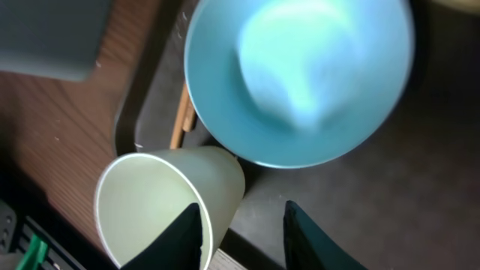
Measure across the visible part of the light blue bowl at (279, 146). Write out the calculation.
Actual span ≈ 11.4 cm
Edges: (187, 84), (404, 84)
Span in pixels = 404 − 187 = 217 px
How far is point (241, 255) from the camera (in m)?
0.205
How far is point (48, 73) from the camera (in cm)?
21.2
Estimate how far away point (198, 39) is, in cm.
14.8
